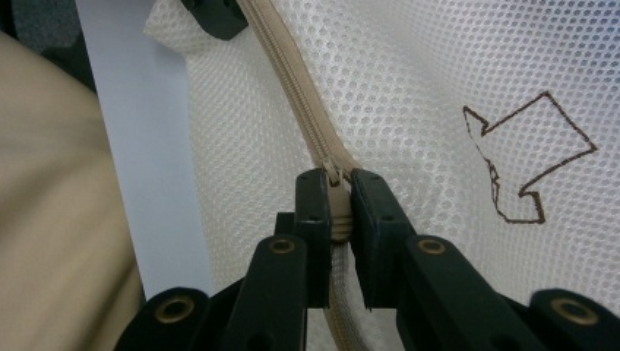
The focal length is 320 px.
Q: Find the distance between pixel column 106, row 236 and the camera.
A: Pixel column 106, row 236 sits about 18 centimetres away.
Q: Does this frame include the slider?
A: yes
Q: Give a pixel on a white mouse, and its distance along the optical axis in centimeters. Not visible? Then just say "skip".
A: skip
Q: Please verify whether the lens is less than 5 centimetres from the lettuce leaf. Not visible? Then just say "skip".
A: skip
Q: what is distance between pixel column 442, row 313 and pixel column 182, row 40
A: Straight line: 17 centimetres.
